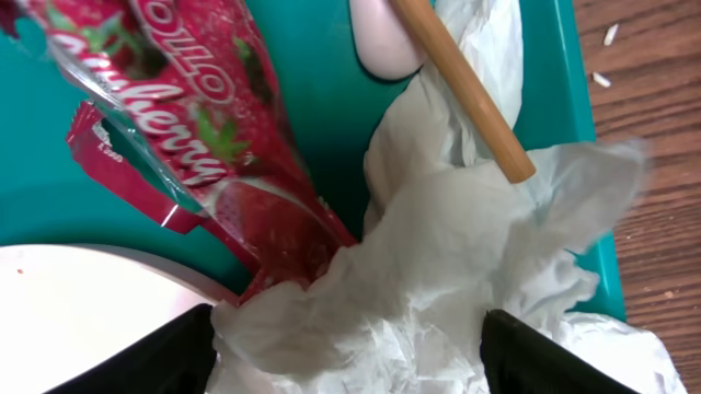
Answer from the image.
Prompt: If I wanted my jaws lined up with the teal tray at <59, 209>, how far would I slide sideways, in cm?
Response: Left 10.7 centimetres

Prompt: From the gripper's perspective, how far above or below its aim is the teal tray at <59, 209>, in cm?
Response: Up 1.1 centimetres

